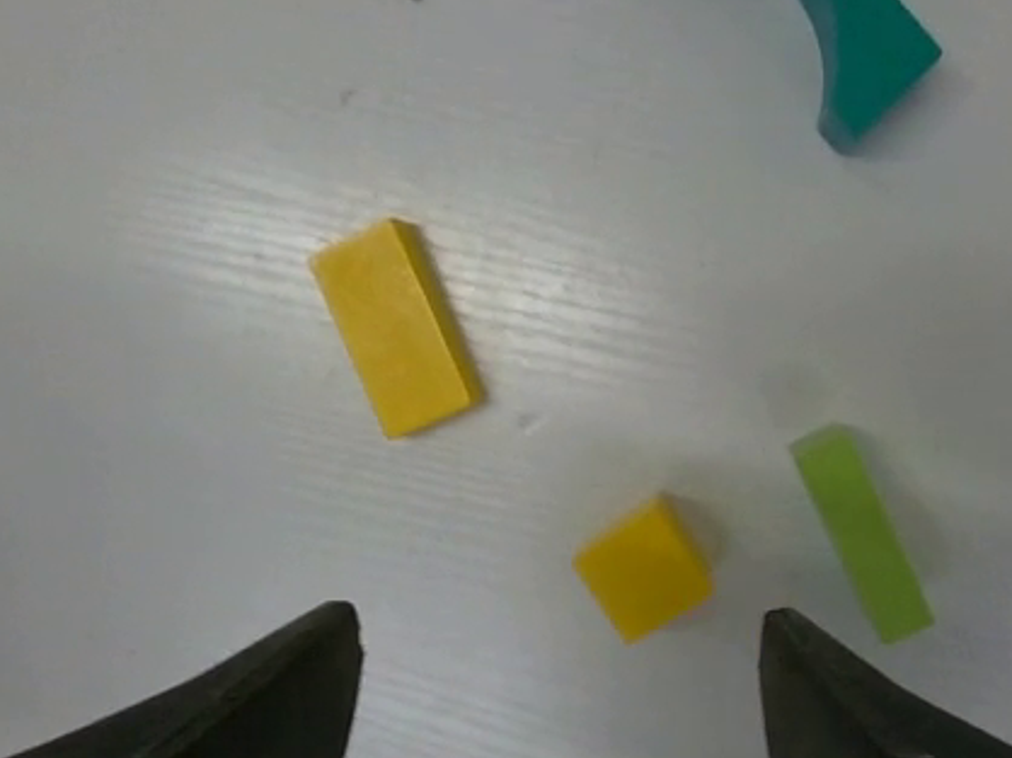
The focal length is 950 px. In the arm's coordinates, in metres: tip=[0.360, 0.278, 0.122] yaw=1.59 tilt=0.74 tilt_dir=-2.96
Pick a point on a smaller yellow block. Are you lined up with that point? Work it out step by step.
Smaller yellow block: at (645, 567)
Where the gripper would land, going straight down: (620, 541)
Gap right in the picture ~ 0.006 m
Gap up in the picture ~ -0.006 m
Picture right, in the arm's axes = (cos(yaw), sin(yaw)) = (cos(1.59), sin(1.59)) = (-0.019, 1.000)
Picture up, in the arm's axes = (-sin(yaw), cos(yaw)) = (-1.000, -0.019)
Move = gap right * picture right + gap up * picture up = 0.006 * (-0.019, 1.000) + (-0.006) * (-1.000, -0.019) = (0.006, 0.006) m
Goal = tip + move = (0.360, 0.278) + (0.006, 0.006) = (0.366, 0.284) m
Length of the move = sqrt(0.006**2 + 0.006**2) = 0.008 m
Lined up (within 0.02 m)? 0.008 < 0.02, so yes
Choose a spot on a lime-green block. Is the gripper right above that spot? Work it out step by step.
Lime-green block: at (826, 454)
Where the gripper would land, going straight down: (620, 541)
Gap right in the picture ~ 0.047 m
Gap up in the picture ~ 0.022 m
Picture right, in the arm's axes = (cos(yaw), sin(yaw)) = (cos(1.59), sin(1.59)) = (-0.019, 1.000)
Picture up, in the arm's axes = (-sin(yaw), cos(yaw)) = (-1.000, -0.019)
Move = gap right * picture right + gap up * picture up = 0.047 * (-0.019, 1.000) + 0.022 * (-1.000, -0.019) = (-0.023, 0.047) m
Goal = tip + move = (0.360, 0.278) + (-0.023, 0.047) = (0.337, 0.325) m
Length of the move = sqrt((-0.023)**2 + 0.047**2) = 0.052 m
Lined up (within 0.02 m)? 0.052 >= 0.02, so no
